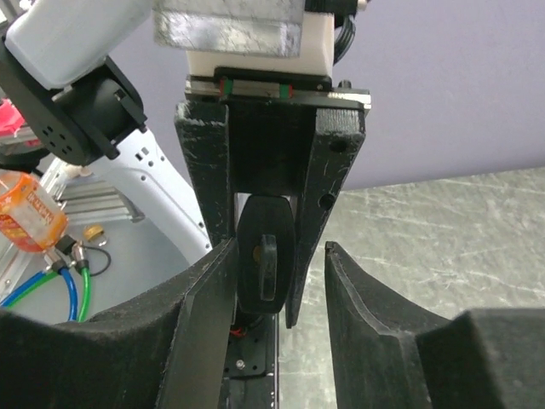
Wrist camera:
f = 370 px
**depth of pixel (232, 97)**
It's roughly 15.0 cm from the lens.

**What distance is pixel (124, 25) from the camera at?**
Approximately 27.4 cm.

**Pixel (136, 38) and pixel (109, 72): which of them is farther from the lens?**
Pixel (136, 38) lies farther out.

**What depth does the camera see pixel (118, 290) at?**
Pixel (118, 290) sits about 67.0 cm away.

